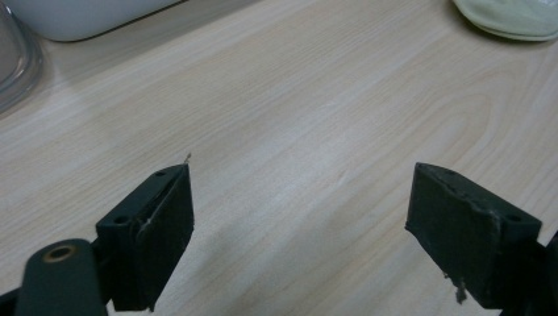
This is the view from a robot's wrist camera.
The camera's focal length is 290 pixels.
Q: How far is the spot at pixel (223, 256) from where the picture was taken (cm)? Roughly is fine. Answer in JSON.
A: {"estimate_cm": 12}
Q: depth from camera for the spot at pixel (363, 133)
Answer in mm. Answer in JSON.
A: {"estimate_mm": 151}
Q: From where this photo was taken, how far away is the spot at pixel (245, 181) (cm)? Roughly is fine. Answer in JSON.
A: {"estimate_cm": 13}
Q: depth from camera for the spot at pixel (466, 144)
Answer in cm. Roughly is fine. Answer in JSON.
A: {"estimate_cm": 15}
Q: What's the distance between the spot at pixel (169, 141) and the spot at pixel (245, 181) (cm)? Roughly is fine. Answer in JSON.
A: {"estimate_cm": 4}
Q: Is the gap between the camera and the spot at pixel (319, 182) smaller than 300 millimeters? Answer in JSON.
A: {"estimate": true}
